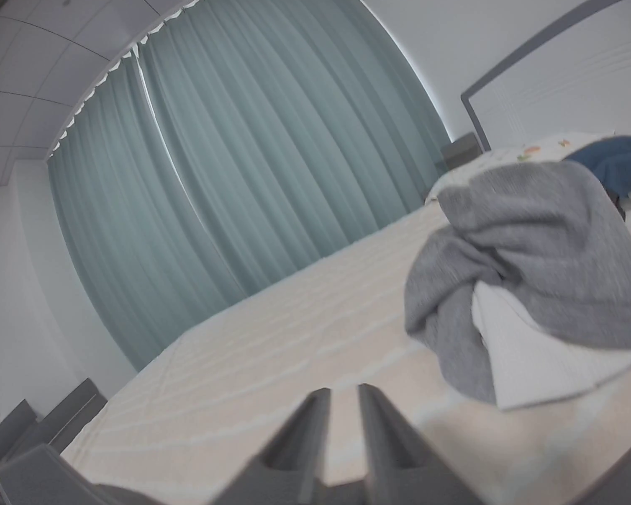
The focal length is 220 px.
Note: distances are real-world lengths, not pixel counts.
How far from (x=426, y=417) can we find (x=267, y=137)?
1468 mm

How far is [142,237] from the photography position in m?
1.433

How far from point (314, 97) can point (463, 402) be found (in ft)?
5.042

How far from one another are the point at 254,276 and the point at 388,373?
52.18 inches

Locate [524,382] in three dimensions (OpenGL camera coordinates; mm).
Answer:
(116, -70, -74)

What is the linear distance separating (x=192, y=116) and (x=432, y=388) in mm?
1806

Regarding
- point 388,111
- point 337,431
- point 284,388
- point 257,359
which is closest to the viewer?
point 337,431

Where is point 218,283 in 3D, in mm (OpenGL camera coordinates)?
(-672, -201, -1436)

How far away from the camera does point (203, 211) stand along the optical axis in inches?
53.92

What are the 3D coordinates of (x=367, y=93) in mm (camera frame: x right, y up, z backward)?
(305, 1023, -1199)

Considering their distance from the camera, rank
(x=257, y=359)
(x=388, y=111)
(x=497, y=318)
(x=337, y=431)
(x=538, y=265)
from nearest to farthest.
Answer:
(x=538, y=265) → (x=497, y=318) → (x=337, y=431) → (x=257, y=359) → (x=388, y=111)

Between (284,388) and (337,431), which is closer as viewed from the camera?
(337,431)

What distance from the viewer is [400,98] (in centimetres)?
119.3

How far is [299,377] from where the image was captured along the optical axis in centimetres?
24.0

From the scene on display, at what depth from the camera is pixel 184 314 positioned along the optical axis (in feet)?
4.943

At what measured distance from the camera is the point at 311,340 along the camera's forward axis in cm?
31.8

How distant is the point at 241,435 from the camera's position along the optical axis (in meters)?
0.182

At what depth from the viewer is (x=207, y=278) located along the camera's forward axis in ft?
4.718

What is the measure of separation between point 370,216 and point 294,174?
528 mm

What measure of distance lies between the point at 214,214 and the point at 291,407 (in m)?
1.396

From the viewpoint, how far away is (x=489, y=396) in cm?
8.8

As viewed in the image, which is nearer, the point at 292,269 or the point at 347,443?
the point at 347,443

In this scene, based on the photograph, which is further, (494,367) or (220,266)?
(220,266)
